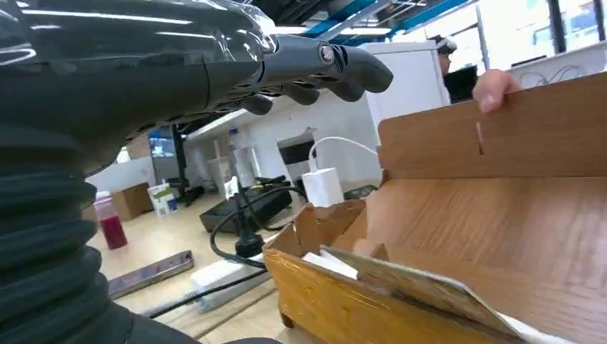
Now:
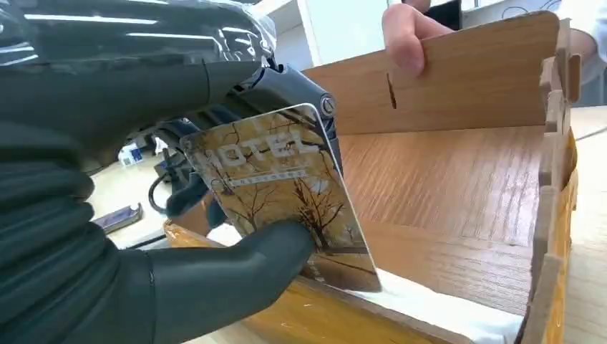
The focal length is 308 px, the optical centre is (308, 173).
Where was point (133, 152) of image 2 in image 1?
[169, 202]
